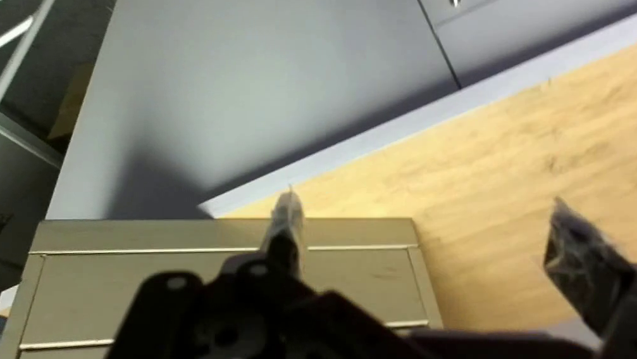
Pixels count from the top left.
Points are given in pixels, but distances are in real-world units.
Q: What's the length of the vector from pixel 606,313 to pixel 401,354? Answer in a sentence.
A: Pixel 606,313 and pixel 401,354 are 80 millimetres apart.
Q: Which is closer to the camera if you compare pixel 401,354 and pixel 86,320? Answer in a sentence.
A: When pixel 401,354 and pixel 86,320 are compared by distance to the camera, the closer is pixel 401,354.
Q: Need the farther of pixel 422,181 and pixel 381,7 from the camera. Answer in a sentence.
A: From the camera's viewpoint, the farther of pixel 422,181 and pixel 381,7 is pixel 381,7.
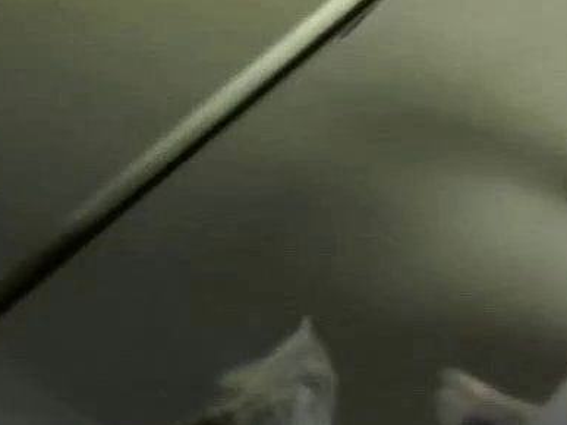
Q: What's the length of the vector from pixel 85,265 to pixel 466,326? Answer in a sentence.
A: Pixel 85,265 and pixel 466,326 are 68 millimetres apart.
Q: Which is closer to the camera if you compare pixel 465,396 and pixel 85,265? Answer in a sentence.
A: When pixel 465,396 and pixel 85,265 are compared by distance to the camera, the closer is pixel 465,396.
